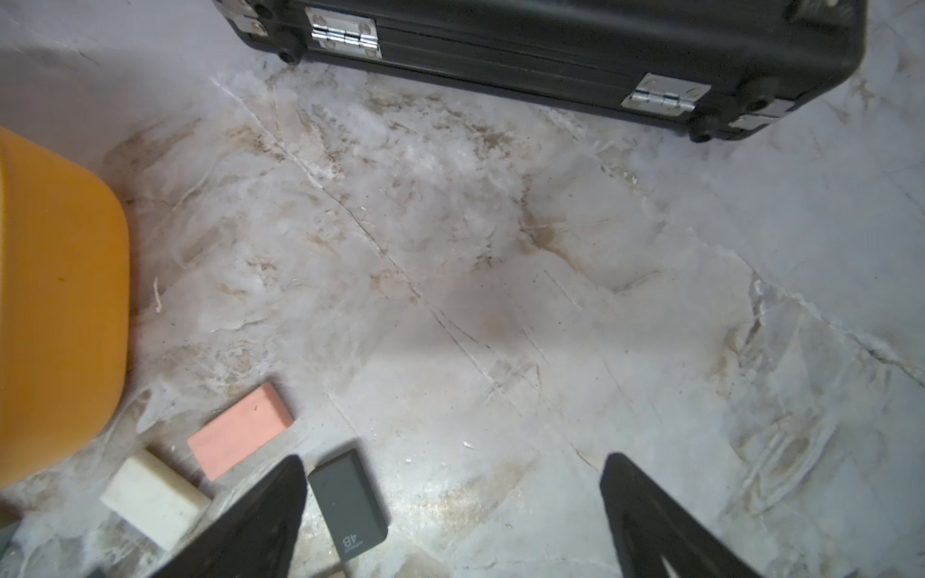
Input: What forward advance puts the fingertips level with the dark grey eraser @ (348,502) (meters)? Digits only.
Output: 0.039
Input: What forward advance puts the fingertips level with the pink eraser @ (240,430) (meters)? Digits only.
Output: 0.055
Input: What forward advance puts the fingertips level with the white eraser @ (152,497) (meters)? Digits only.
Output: 0.037
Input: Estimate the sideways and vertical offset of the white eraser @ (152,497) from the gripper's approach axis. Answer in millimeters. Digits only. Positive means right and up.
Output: (-151, -71)
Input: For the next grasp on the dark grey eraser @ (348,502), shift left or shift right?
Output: left
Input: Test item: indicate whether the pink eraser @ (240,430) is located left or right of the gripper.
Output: left
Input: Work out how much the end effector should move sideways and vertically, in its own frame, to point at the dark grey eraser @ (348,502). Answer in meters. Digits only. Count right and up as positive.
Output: (-0.055, -0.077)
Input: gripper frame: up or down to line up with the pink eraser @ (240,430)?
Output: down
